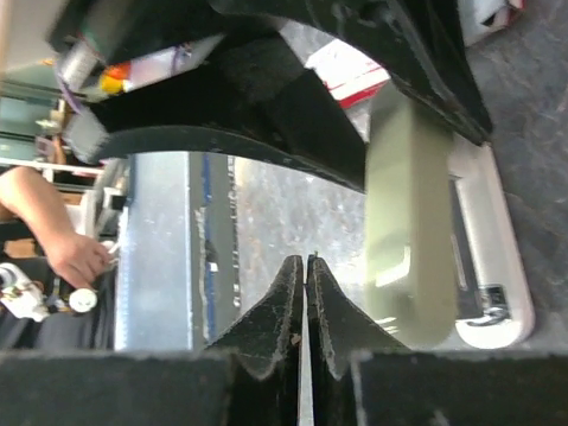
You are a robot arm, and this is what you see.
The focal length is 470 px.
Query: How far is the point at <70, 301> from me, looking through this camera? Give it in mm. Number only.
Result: 1028
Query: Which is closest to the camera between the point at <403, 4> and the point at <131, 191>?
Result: point at <403, 4>
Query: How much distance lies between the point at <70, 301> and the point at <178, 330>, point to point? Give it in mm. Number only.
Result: 617
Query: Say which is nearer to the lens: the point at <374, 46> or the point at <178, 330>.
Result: point at <374, 46>
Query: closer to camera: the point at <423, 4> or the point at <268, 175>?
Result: point at <423, 4>
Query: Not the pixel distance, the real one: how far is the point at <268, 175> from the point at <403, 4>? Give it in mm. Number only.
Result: 240
